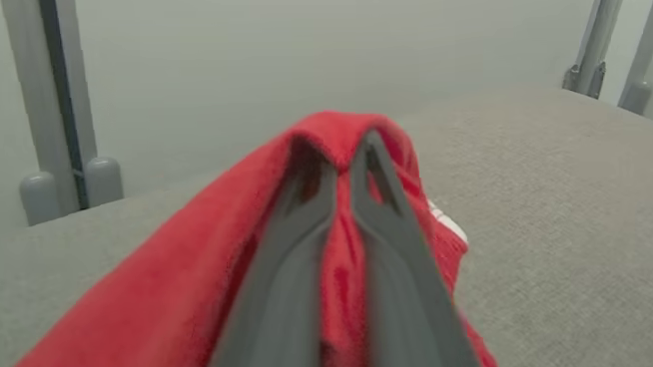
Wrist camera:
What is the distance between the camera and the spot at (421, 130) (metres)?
0.441 metres.
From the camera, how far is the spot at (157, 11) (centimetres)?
55.6 centimetres.
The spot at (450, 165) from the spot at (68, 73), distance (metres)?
0.430 metres.
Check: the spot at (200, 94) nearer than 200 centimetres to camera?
Yes.
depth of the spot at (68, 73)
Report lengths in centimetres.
54.5 centimetres.
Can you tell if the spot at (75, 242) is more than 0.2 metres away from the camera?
Yes.
